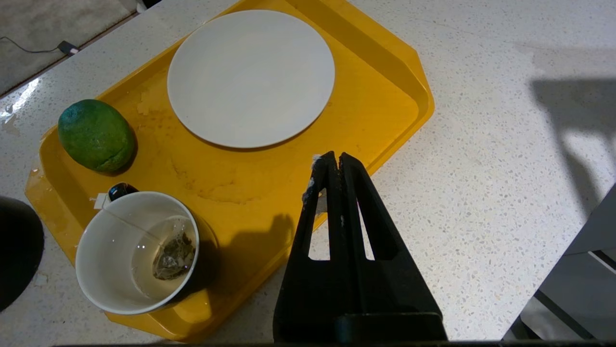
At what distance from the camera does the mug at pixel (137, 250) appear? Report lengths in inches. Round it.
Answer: About 11 in.
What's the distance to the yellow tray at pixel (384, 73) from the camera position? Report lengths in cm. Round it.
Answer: About 41 cm.
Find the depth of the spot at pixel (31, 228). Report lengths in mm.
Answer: About 321 mm.
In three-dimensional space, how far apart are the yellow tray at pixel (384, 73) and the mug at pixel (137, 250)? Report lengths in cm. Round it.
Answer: About 34 cm.
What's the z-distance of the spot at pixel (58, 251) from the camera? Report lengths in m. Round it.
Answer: About 0.32 m.
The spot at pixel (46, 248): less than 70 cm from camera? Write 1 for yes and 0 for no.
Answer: 1
